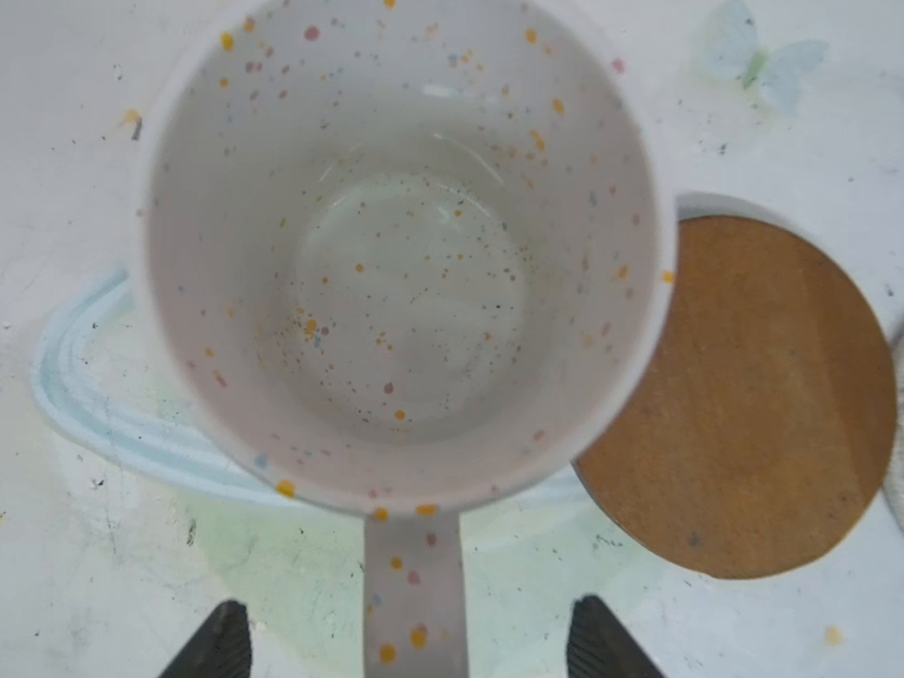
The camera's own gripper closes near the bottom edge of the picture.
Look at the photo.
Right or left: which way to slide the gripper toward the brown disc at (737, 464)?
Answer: Measured against the claw, the brown disc at (737, 464) lies right.
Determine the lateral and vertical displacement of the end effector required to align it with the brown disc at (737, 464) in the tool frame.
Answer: The sideways and vertical offset from the gripper's axis to the brown disc at (737, 464) is 0.107 metres right and 0.030 metres down.
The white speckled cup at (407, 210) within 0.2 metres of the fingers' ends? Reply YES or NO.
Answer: YES.
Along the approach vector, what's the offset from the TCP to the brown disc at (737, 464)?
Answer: The approach-axis offset between the TCP and the brown disc at (737, 464) is 0.076 metres.
